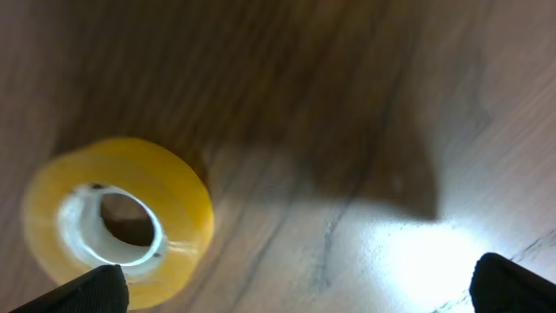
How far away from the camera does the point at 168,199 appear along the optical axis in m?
0.101

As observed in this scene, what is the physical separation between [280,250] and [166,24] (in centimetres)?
8.2

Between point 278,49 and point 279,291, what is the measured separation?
0.277 ft

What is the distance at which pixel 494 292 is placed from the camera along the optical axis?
0.081 m

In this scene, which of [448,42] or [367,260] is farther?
[367,260]

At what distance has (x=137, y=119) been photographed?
111 mm

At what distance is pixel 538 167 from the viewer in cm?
10.1

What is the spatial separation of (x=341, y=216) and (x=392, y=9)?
0.212ft

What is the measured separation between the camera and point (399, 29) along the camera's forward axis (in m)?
0.095

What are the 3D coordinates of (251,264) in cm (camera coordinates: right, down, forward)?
(-0.9, 3.9, 12.1)

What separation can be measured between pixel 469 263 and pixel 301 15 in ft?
0.322

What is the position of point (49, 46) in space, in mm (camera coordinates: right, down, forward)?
(-71, -34, 107)

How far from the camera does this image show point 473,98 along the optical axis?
3.86 inches

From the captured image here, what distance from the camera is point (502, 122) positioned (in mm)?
99

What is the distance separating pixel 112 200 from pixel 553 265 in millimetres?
153

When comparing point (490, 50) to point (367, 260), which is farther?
point (367, 260)

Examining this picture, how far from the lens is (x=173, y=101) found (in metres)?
0.108

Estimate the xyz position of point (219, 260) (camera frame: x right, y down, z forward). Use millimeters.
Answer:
(-21, 38, 122)

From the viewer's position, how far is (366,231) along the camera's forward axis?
0.371 ft

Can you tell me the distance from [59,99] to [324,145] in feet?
0.286
